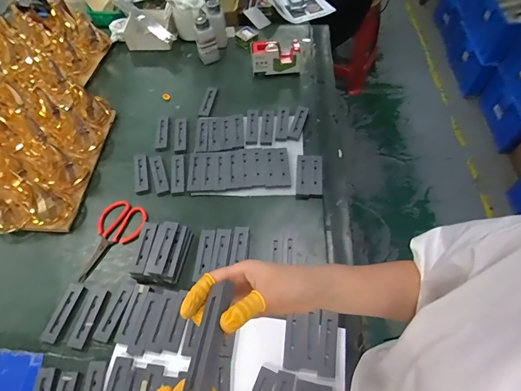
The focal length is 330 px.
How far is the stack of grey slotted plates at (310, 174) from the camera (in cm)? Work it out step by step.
Opposite edges: (306, 155), (306, 199)
True size ~ 10.2 cm
Size in pixels = 199 - 155 = 44 px
Distance = focal length * true size / size in pixels = 330 * 10.2 / 44 = 76.5 cm
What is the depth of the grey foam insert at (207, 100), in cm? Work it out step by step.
Opposite edges: (213, 87), (202, 117)
True size ~ 8.7 cm
Size in pixels = sqrt((213 - 202)**2 + (117 - 87)**2) = 32 px
Distance = focal length * true size / size in pixels = 330 * 8.7 / 32 = 89.7 cm
